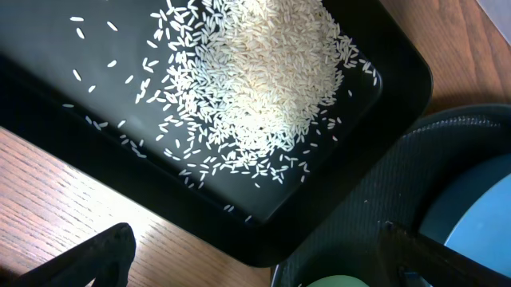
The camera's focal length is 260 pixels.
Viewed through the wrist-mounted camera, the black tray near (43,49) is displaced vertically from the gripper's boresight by 5.5 cm up.
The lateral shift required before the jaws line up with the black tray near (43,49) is 13.1 cm to the left.
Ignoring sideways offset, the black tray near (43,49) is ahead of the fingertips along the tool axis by 9.6 cm.
